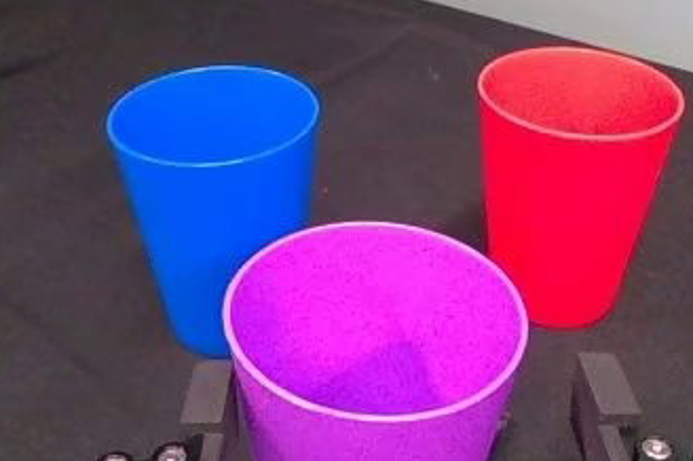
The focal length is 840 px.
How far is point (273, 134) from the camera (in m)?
0.281
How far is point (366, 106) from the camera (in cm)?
42.8
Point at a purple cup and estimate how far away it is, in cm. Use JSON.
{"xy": [375, 333], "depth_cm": 20.5}
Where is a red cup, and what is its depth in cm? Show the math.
Position in the image: (563, 237)
Opposite edges: (485, 157), (644, 212)
Size in the image = √((644 − 485)² + (212 − 157)²) = 168 px
Physical size ≈ 5.2 cm
Depth = focal length × physical size ÷ size in the image = 840 × 5.2 ÷ 168 = 26.0 cm
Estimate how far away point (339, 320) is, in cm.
20.3
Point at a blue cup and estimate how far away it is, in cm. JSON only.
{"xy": [214, 142], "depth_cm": 28.9}
